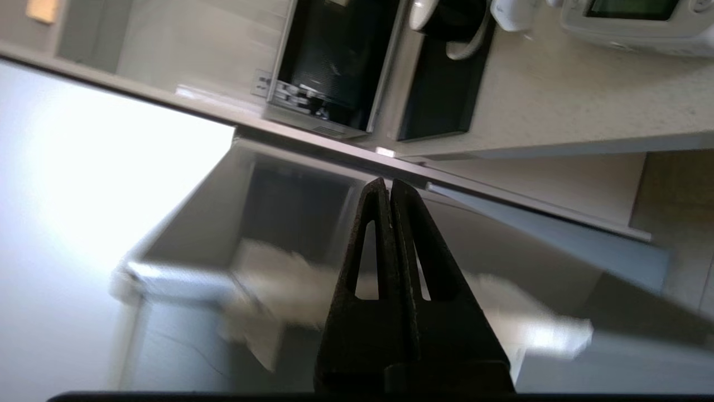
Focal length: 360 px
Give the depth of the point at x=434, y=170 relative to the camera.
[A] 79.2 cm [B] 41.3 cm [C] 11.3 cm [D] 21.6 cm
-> [A]
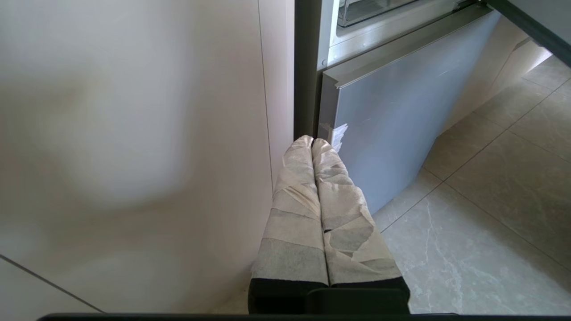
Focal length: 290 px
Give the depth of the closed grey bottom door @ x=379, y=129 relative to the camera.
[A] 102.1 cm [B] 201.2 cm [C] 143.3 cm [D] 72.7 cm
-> [D]
